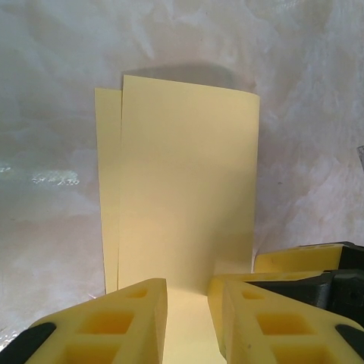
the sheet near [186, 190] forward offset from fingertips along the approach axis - 6.9 centimeters
